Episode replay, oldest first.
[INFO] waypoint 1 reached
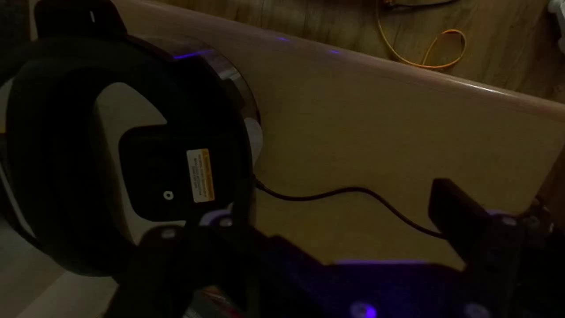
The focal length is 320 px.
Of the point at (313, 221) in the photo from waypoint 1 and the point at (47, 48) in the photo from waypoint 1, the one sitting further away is the point at (313, 221) in the photo from waypoint 1.
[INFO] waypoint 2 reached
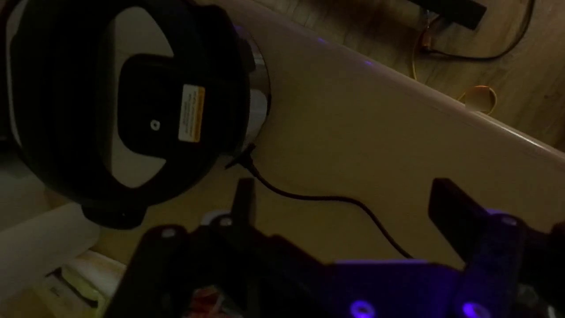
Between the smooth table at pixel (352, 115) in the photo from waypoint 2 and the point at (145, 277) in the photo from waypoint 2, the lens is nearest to the point at (145, 277) in the photo from waypoint 2.
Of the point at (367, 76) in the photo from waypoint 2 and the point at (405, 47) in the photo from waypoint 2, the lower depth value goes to the point at (367, 76) in the photo from waypoint 2.
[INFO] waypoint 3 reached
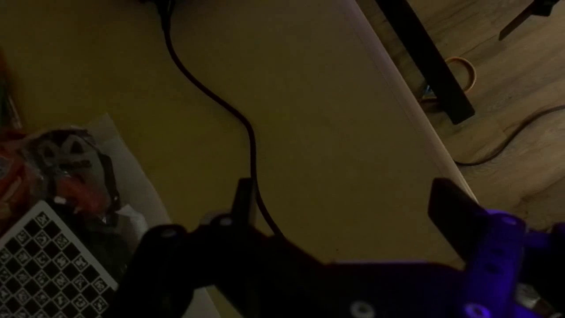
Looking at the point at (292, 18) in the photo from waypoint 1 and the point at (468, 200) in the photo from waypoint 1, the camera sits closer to the point at (468, 200) in the photo from waypoint 1.
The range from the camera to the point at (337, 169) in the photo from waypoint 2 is 55.6 centimetres.
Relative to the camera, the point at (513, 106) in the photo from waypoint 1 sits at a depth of 51.2 centimetres.
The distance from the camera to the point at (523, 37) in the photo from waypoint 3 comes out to 117.0 centimetres.
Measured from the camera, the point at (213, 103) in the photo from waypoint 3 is 47.7 centimetres away.
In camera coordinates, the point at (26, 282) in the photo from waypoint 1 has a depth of 59.6 centimetres.
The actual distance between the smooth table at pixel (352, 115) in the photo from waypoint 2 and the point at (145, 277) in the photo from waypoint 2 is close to 48.2 centimetres.
